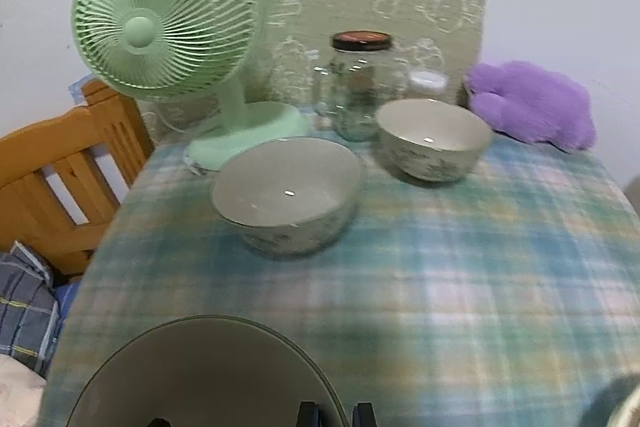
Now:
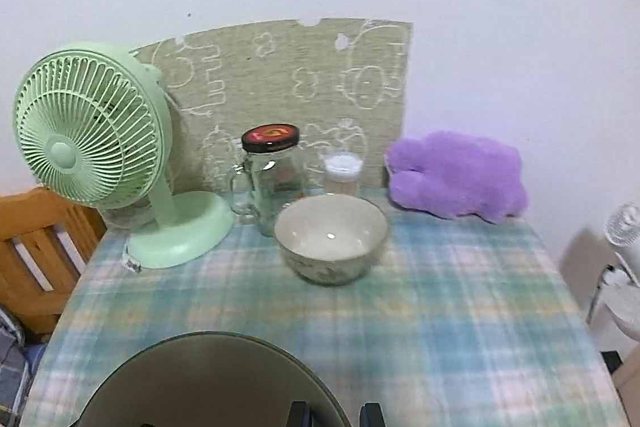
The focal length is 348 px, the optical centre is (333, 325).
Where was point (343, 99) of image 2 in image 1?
[424, 19]
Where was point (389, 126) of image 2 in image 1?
[467, 50]
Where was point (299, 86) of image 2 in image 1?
[380, 3]
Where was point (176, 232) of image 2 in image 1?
[248, 135]
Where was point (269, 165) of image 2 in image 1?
[359, 66]
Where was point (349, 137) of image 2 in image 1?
[427, 57]
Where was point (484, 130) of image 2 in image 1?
[554, 66]
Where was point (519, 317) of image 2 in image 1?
[607, 236]
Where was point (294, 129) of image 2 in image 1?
[384, 35]
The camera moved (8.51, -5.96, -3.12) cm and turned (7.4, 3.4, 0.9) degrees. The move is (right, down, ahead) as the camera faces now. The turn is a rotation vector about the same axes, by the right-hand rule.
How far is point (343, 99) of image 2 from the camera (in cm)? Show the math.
Match in image 1: (424, 19)
Lens distortion: too large to triangulate
Estimated depth ≈ 42.7 cm
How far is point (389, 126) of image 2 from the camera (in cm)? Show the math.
Match in image 1: (467, 50)
Lens distortion: too large to triangulate
Estimated depth ≈ 46.1 cm
